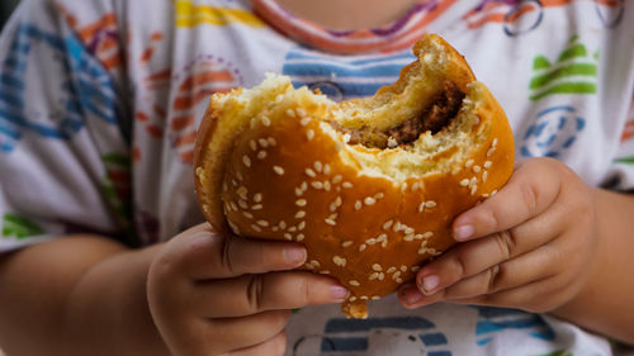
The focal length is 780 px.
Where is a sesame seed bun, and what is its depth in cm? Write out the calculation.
Pixel: (356, 179)
Edge pixels: (197, 189), (511, 151)
Apparent size = √((511 − 197)² + (189 − 151)²) = 316 px
Physical size ≈ 10.0 cm
Distance from the camera = focal length × physical size / apparent size = 780 × 10.0 / 316 = 24.7 cm
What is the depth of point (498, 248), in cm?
26.2
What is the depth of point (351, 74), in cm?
34.7
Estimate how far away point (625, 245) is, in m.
0.327
